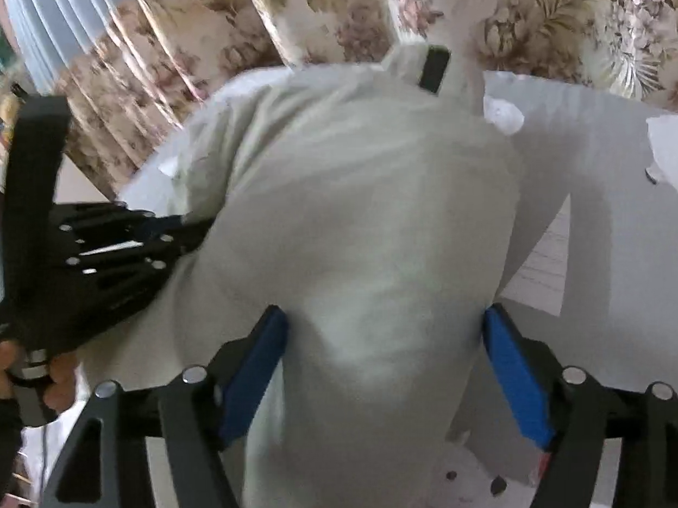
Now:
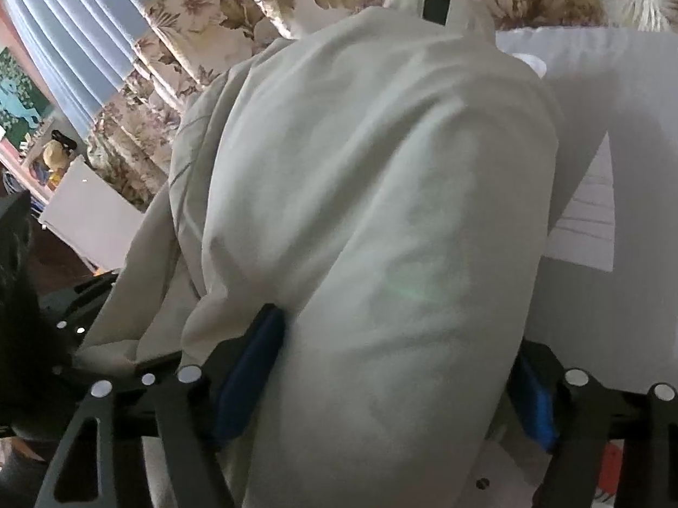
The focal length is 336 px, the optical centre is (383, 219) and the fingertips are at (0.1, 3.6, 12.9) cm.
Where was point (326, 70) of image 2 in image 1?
[328, 121]
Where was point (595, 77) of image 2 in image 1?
[564, 136]
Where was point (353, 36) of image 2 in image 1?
[356, 93]
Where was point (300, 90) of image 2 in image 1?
[304, 136]
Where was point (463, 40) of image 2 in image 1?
[455, 109]
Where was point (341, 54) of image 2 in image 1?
[344, 107]
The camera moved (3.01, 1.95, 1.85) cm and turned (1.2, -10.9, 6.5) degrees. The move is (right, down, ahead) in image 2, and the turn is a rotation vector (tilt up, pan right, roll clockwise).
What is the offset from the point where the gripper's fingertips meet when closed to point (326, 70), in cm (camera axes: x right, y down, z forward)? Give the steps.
Match in image 1: (328, 121)
Lens distortion: small
With the camera's turn undone = (328, 121) rotated by (-1.2, 10.9, -6.5) degrees = (382, 133)
Parallax in y = 133 - 70 = 63 px
Pixels from centre = 133 - 219 = -86 px
Depth = (focal length * move down - pixels from centre * move ahead) / parallax = (336 * 1.95 - (-86) * 1.85) / 63 = (655.2 - (-159.1)) / 63 = 814.3 / 63 = 12.9 cm
Right of the camera ≈ -2.4 cm
Down from the camera ≈ -6.3 cm
From the fingertips = (right, down, depth) - fingertips = (-2.4, -6.3, 12.9) - (0.1, 3.6, 12.9) = (-2.5, -9.9, 0.0) cm
Is that point where the fingertips would close? no
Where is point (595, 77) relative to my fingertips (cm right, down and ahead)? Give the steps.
Match in image 1: (564, 136)
Lens distortion: too large to triangulate
Estimated depth ≈ 17.8 cm
Right of the camera ≈ 14.3 cm
Down from the camera ≈ -9.6 cm
From the fingertips = (right, down, depth) - fingertips = (14.3, -9.6, 17.8) - (0.1, 3.6, 12.9) = (14.2, -13.2, 4.9) cm
Is that point where the fingertips would close? no
